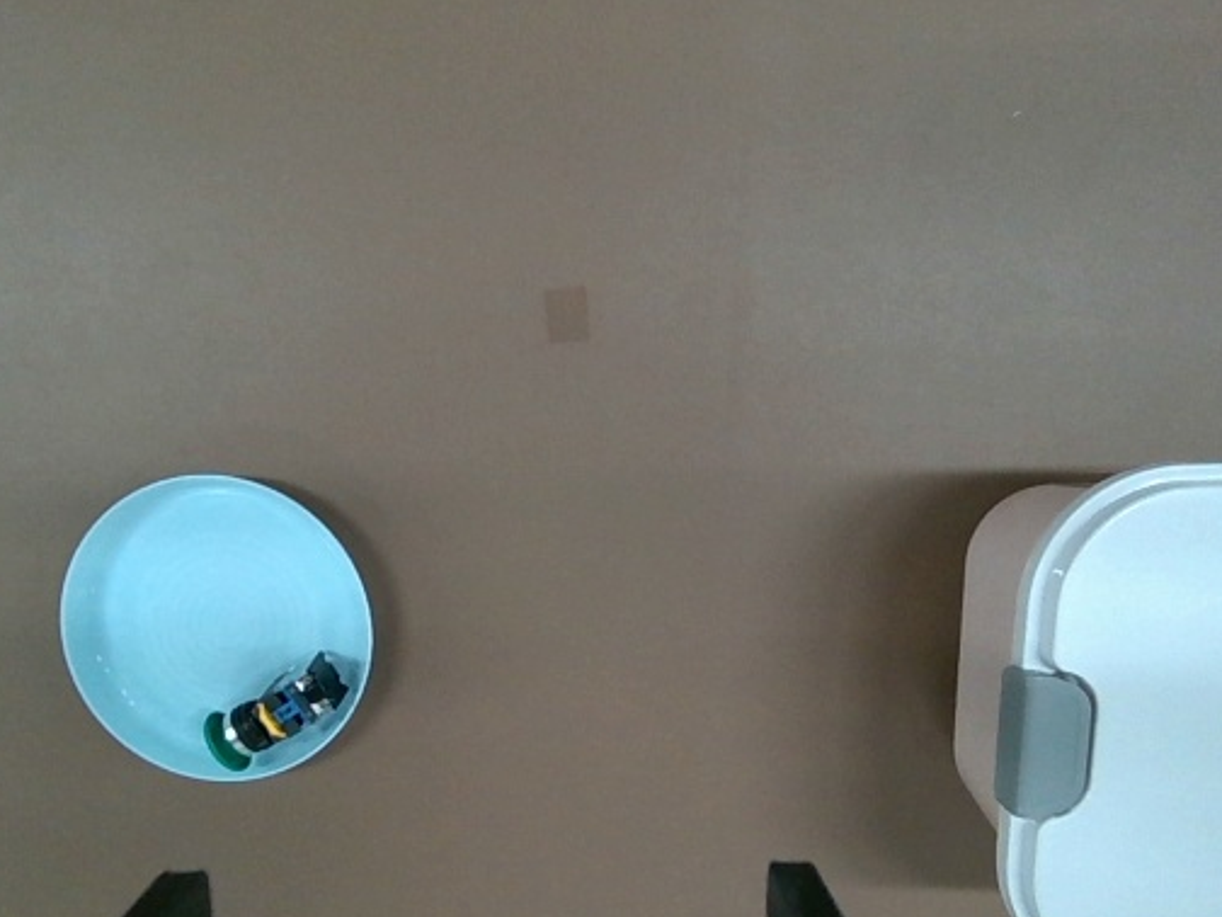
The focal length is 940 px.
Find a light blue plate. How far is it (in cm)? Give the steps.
Pixel: (204, 590)
Edge pixels: (61, 628), (372, 628)
Apparent size = 372 - 61 = 311 px
Actual size ≈ 18.4 cm
Depth = focal length × actual size / apparent size = 940 × 18.4 / 311 = 55.6 cm
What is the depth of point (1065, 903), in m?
0.408
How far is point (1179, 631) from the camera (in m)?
0.386
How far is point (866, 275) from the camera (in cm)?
51.8
